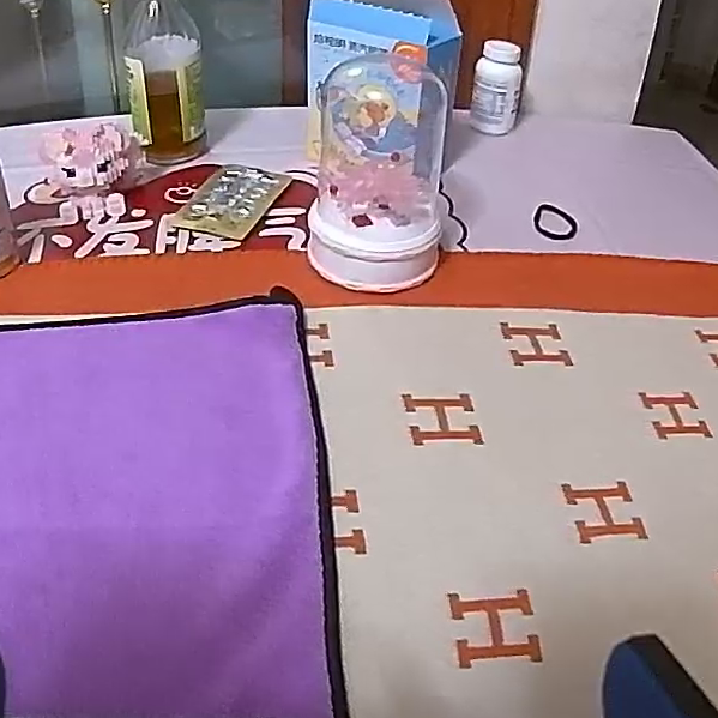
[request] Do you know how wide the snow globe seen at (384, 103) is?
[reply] It measures about 8.8 cm.
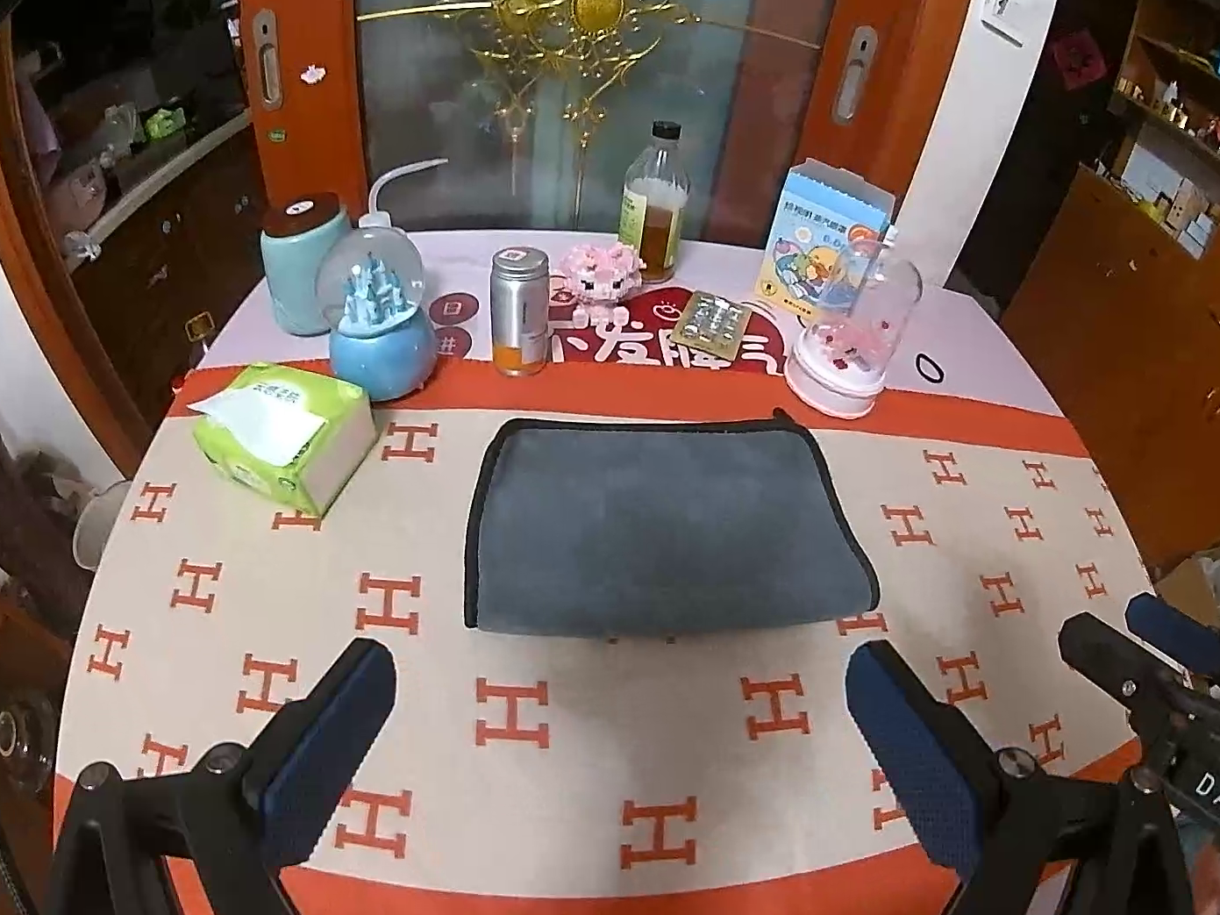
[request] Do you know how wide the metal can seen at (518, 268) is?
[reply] It measures about 5.1 cm.
